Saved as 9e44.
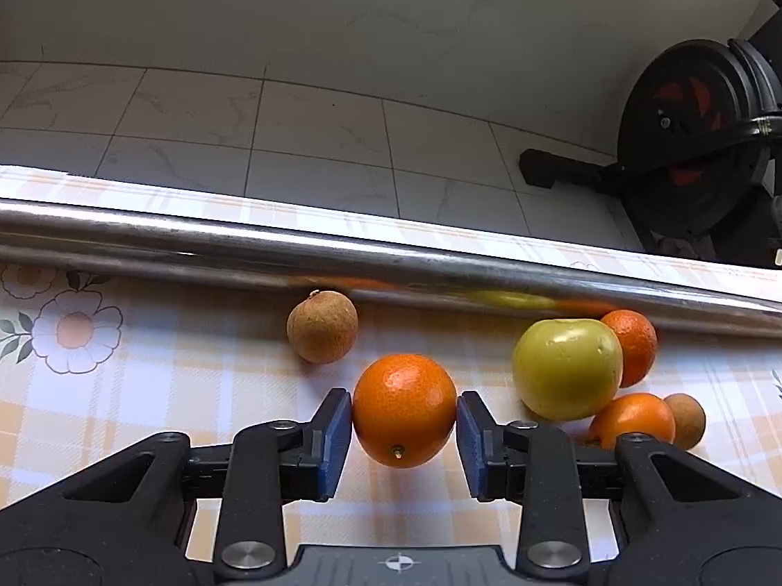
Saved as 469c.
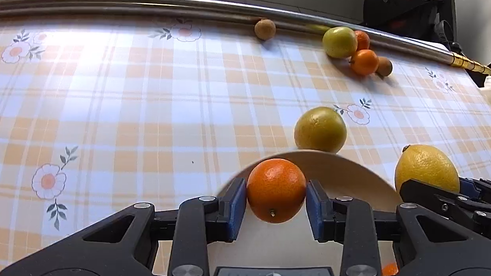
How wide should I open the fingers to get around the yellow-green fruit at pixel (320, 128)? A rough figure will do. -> Approximately 5 cm
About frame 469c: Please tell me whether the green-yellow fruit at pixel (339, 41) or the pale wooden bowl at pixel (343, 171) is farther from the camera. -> The green-yellow fruit
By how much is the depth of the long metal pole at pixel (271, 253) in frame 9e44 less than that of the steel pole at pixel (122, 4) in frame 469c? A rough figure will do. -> 11 cm
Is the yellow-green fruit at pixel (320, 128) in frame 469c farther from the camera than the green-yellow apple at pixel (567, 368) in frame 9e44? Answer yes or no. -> Yes
